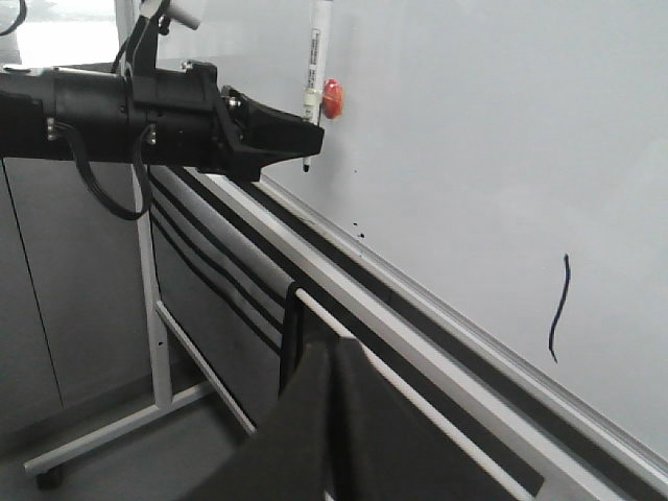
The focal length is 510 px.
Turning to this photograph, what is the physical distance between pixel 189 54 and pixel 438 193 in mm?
385

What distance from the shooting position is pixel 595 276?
0.952 ft

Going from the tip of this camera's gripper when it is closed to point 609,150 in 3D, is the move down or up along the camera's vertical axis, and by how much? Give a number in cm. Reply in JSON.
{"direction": "up", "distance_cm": 7.8}

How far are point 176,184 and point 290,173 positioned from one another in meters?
0.280

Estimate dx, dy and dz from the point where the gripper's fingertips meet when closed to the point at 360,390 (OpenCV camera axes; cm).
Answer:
(0.3, -0.6, -2.9)

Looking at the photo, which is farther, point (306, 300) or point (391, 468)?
point (306, 300)

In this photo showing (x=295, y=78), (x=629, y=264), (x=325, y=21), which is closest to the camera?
(x=629, y=264)

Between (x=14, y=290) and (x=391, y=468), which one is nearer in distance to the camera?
(x=391, y=468)

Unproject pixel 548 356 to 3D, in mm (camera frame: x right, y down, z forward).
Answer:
(134, 75, 329)

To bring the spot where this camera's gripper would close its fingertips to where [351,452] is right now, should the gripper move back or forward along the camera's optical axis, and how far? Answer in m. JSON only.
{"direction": "back", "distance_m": 0.041}

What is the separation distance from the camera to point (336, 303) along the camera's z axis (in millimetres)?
501

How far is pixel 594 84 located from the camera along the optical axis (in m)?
0.264

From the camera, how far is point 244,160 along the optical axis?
1.003ft

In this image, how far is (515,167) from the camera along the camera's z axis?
1.021ft

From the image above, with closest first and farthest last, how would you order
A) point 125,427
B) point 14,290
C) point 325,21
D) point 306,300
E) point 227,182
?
1. point 325,21
2. point 306,300
3. point 227,182
4. point 14,290
5. point 125,427

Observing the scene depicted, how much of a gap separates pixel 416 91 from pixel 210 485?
1.074 ft

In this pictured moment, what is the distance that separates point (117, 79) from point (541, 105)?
250 mm

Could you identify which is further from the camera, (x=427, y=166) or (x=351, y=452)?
(x=427, y=166)

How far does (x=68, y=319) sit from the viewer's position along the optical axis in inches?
37.16

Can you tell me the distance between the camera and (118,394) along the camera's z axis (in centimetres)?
109.3

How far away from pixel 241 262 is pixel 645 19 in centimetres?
48.2

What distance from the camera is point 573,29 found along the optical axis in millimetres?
265

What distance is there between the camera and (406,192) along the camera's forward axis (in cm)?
38.7

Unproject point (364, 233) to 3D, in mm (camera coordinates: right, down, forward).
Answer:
(23, -5, 438)

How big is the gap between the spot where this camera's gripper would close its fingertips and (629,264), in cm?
22.0

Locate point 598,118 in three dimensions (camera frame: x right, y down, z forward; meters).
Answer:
(0.135, -0.063, 0.266)

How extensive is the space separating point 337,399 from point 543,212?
0.249 m
